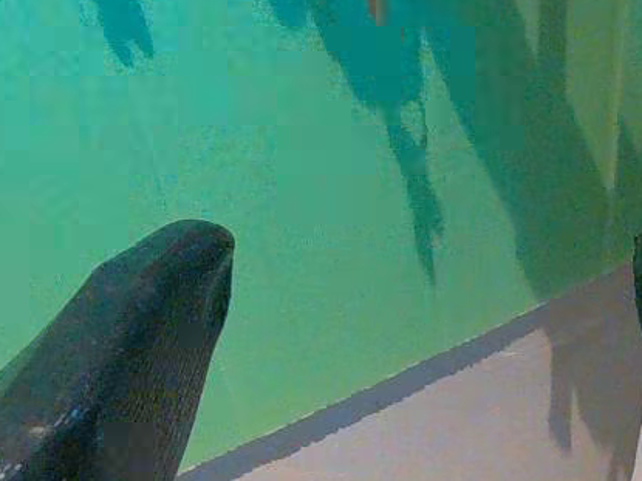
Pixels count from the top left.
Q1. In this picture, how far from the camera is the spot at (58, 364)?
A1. 6.7 centimetres

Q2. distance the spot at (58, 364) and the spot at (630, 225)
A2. 39.4 centimetres

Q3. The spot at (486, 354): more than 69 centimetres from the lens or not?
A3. no

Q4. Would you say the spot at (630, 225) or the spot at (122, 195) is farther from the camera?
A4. the spot at (630, 225)

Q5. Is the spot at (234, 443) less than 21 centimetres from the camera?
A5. no

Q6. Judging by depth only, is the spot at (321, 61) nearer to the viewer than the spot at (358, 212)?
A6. yes

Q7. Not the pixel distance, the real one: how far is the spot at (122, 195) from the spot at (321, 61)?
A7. 9.3 centimetres

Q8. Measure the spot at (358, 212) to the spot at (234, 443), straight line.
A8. 13.6 centimetres

